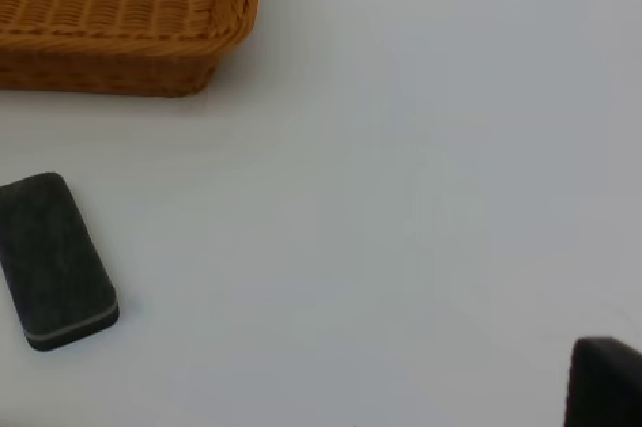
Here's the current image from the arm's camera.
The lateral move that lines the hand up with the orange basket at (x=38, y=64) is 125 mm to the left.
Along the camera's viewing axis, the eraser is 447 mm out.
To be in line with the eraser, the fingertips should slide 100 mm to the left.
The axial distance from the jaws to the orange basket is 424 mm.
